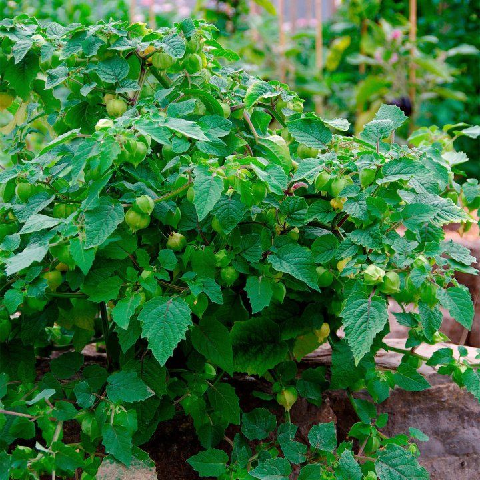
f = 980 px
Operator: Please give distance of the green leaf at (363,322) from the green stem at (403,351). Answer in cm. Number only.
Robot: 27.2
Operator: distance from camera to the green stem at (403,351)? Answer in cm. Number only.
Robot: 138.8
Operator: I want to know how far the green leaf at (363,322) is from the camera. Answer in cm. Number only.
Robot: 113.9
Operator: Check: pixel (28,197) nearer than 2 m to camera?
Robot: Yes
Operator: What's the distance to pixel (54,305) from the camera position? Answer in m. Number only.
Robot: 1.287
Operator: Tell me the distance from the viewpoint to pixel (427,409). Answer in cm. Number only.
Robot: 141.9
